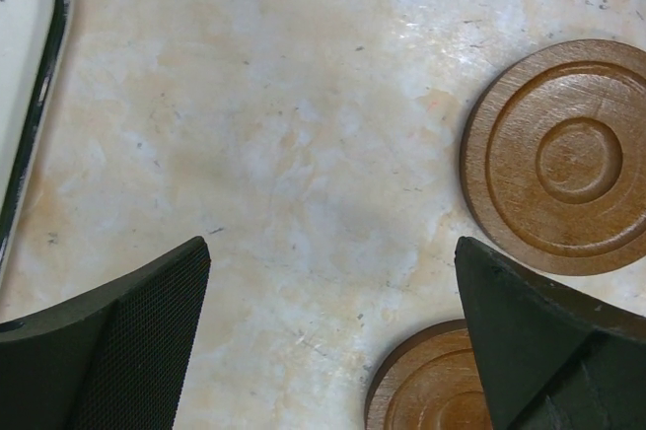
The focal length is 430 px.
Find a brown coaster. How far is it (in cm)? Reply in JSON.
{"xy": [584, 143], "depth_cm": 19.9}
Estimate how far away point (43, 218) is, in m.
0.213
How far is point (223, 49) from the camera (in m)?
0.203
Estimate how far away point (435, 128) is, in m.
0.206
